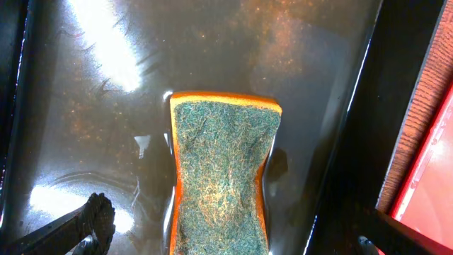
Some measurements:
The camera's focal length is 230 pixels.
green-topped sponge (x, y):
(221,176)
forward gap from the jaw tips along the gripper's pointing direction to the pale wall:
no pale wall in this image
